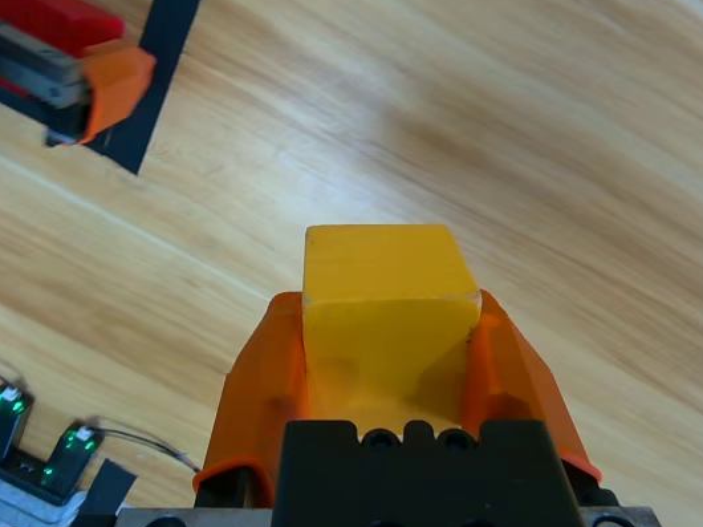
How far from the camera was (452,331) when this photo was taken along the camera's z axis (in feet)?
0.381

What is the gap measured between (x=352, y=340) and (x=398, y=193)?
153 mm

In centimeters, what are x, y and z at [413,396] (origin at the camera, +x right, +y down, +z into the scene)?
(1.5, 3.2, 12.4)

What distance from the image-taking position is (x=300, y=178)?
10.28 inches

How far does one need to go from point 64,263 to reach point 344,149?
0.175m

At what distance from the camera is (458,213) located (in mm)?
258

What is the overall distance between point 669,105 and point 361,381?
0.199m

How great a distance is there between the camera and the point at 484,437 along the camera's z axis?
0.254ft

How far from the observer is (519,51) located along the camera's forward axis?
226 mm

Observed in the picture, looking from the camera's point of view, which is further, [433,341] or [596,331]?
[596,331]

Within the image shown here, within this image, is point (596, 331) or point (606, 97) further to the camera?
point (596, 331)

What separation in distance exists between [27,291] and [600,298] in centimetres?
32.3

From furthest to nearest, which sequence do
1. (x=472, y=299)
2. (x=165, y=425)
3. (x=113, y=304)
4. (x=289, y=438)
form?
(x=165, y=425) → (x=113, y=304) → (x=472, y=299) → (x=289, y=438)

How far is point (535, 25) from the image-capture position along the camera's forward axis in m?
0.222

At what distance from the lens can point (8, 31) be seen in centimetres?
17.9

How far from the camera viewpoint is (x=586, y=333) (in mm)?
274

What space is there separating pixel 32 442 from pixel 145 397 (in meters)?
0.101

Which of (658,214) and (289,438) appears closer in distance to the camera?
(289,438)

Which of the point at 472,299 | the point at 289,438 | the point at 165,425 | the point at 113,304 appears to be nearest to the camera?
the point at 289,438

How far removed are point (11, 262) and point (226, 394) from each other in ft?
0.860

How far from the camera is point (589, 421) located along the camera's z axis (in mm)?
295

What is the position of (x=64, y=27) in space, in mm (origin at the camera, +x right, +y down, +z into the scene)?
(-114, -94, 209)

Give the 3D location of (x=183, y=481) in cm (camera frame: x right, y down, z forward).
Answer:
(-11.5, 14.9, 35.3)
